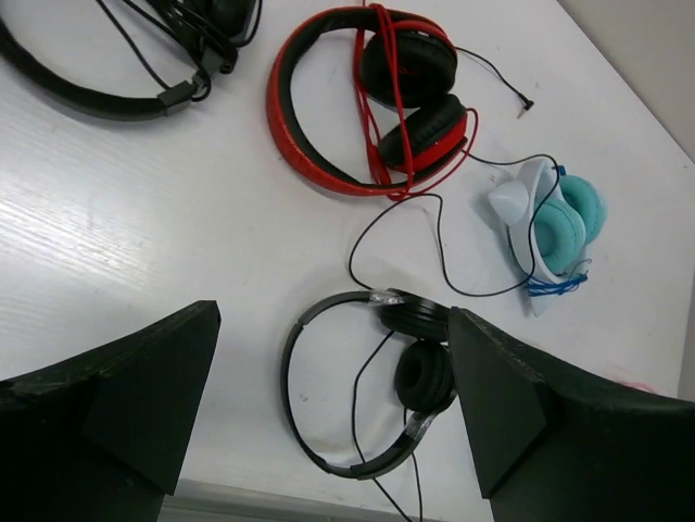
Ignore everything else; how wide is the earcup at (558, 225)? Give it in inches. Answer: 2.6
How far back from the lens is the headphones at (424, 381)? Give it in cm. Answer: 38.2
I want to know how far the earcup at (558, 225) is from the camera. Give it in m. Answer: 0.465
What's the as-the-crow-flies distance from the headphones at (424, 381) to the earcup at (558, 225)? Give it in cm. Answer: 23.5
